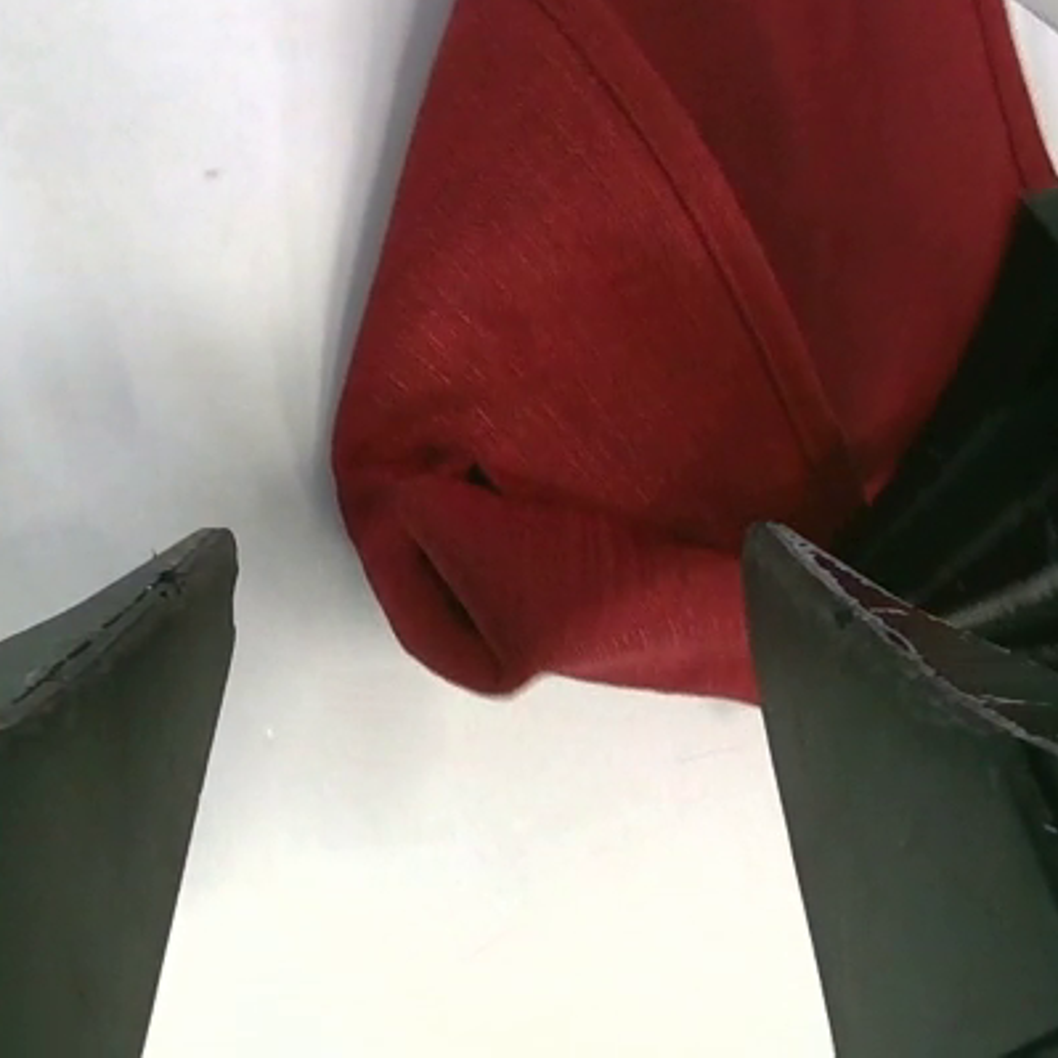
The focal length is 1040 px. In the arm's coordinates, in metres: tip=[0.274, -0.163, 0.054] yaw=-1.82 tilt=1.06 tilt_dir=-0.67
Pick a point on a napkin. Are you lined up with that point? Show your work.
Napkin: pixel (704, 184)
Where the gripper would land if lowered vertically: (340, 537)
Error right in the picture ≈ 0.084 m
Error up in the picture ≈ 0.075 m
Picture right, in the arm's axes = (cos(yaw), sin(yaw)) = (cos(-1.82), sin(-1.82)) = (-0.247, -0.969)
Picture up, in the arm's axes = (-sin(yaw), cos(yaw)) = (0.969, -0.247)
Move = error right × picture right + error up × picture up = 0.084 × (-0.247, -0.969) + 0.075 × (0.969, -0.247) = (0.052, -0.100) m
Target = tip + move = (0.274, -0.163) + (0.052, -0.100) = (0.326, -0.263) m
Distance to move = √(0.052² + (-0.100)²) = 0.113 m
Lined up (within 0.02 m)? 0.113 ≥ 0.02, so no
